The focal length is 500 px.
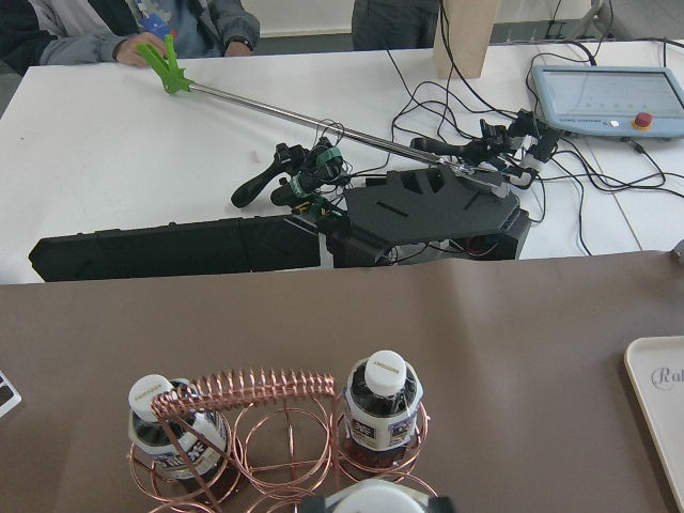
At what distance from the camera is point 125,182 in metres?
0.916

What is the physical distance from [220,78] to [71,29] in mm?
444

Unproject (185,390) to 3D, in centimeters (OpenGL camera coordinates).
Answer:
(-12.0, -10.0, -38.0)

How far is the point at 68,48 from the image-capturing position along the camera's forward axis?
1165 mm

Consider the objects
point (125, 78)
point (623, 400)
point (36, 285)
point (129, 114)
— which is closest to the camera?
point (623, 400)

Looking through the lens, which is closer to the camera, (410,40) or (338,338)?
(338,338)

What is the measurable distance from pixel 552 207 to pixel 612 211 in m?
0.107

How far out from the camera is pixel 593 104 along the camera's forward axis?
1002 millimetres

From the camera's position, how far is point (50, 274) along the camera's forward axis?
0.704 metres

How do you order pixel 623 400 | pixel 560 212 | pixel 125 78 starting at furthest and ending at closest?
pixel 125 78
pixel 560 212
pixel 623 400

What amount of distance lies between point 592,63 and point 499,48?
0.692 ft

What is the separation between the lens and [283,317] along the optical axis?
648 millimetres

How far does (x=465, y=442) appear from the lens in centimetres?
55.1

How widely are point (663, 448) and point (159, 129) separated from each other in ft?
3.211

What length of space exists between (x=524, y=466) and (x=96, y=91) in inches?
43.13

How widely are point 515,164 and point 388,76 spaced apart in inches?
16.42

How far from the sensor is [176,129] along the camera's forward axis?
1.007 m

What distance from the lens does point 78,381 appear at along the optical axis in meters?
0.597

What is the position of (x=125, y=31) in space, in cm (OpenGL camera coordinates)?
(-53.3, 56.0, -121.7)

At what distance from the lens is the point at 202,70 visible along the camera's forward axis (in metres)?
1.142

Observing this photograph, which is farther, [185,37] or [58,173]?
[185,37]

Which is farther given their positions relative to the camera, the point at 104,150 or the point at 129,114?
the point at 129,114

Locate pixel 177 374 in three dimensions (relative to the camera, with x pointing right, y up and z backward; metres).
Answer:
(-0.199, -0.140, -0.602)
